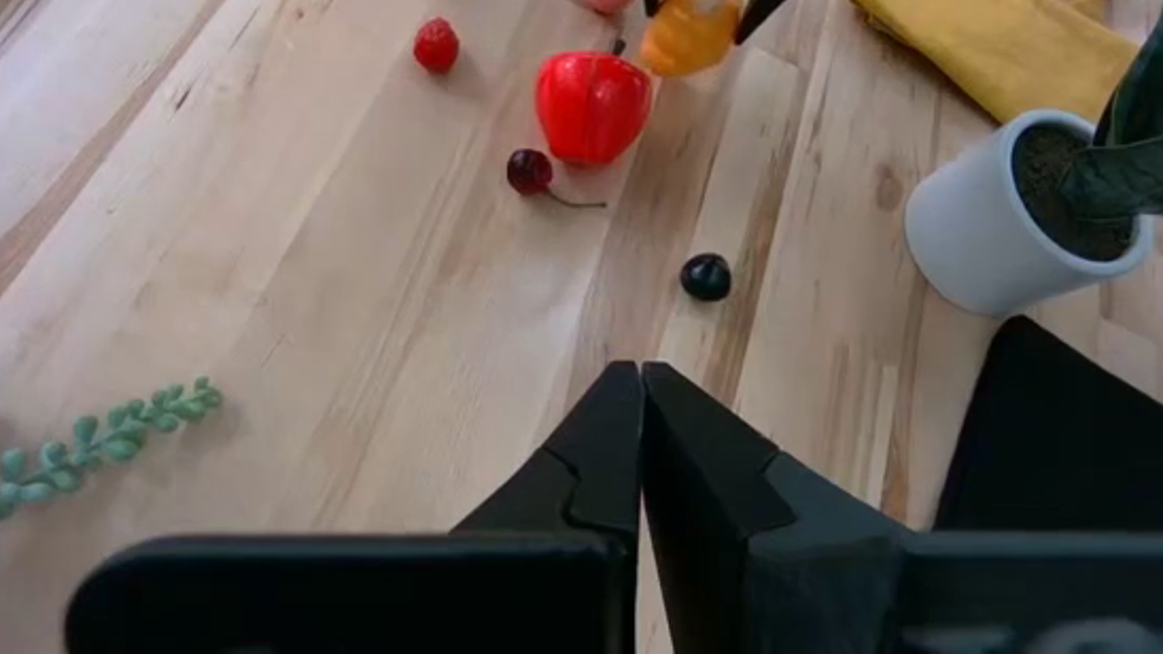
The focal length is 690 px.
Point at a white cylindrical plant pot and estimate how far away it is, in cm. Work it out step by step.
Pixel: (992, 262)
Endpoints: (974, 147), (1064, 291)
Size in pixels = √((1064 - 974)² + (291 - 147)²) = 170 px
Real size ≈ 8.7 cm
Distance from the camera = focal length × real size / size in pixels = 690 × 8.7 / 170 = 35.3 cm
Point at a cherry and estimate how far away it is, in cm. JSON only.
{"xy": [529, 164], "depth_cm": 33.5}
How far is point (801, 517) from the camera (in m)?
0.060
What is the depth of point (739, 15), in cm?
35.0
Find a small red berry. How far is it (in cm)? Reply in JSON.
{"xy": [436, 41], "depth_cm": 34.4}
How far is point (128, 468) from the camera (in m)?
0.264
